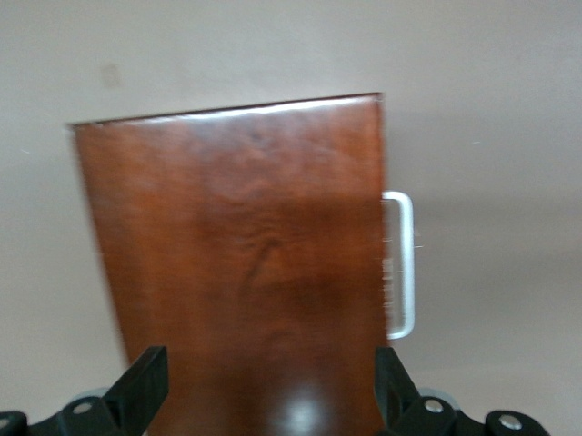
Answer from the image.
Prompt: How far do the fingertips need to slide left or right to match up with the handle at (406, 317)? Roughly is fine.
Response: 19 cm to the right

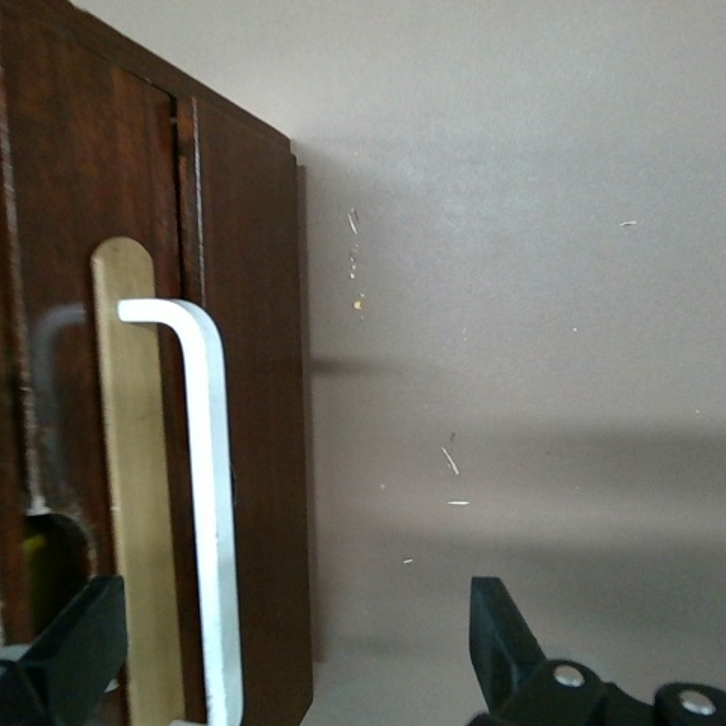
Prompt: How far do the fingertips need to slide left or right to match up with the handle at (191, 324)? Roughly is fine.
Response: 3 cm to the left

